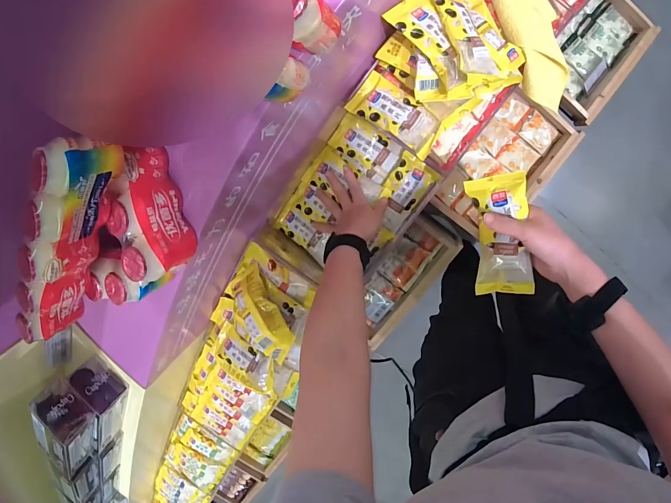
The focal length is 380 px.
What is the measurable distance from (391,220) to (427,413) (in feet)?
1.008

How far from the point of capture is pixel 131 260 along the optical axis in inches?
12.05

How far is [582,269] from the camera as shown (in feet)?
1.005

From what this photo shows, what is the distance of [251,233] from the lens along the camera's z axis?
1.924 ft

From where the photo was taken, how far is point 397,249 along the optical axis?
2.792ft

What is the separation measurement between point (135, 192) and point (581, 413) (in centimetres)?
49.0

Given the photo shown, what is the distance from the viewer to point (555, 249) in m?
0.324

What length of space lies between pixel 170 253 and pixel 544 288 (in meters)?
0.396

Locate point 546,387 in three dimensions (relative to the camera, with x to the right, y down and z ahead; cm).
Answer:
(21.6, 14.6, 32.8)

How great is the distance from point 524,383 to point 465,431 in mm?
82

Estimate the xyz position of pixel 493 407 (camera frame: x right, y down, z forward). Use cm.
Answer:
(15.7, 16.3, 33.5)

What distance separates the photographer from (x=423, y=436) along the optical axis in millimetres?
411

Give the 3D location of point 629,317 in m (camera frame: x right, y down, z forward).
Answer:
(0.270, 0.064, 0.266)

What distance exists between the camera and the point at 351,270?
441 mm

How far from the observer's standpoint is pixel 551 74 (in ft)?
1.286

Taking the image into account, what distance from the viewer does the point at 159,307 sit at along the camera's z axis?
42.8 centimetres
